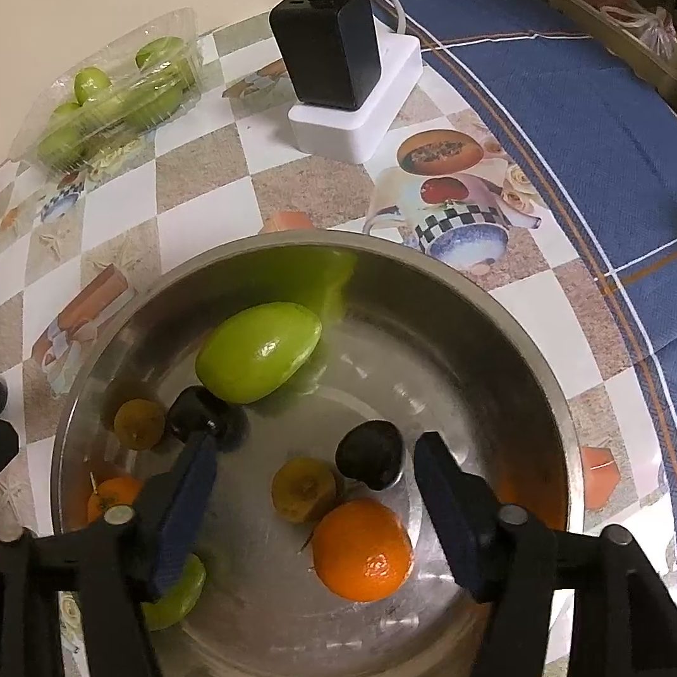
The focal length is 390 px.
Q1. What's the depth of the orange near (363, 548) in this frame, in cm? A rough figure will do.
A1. 11 cm

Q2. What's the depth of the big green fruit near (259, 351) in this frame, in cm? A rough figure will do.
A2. 15 cm

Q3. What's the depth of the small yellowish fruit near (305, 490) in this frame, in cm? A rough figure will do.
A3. 14 cm

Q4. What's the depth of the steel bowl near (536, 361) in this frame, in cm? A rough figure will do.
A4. 12 cm

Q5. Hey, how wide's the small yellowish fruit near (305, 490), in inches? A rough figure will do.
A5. 1 in

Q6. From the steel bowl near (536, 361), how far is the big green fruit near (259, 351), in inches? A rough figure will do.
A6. 4 in

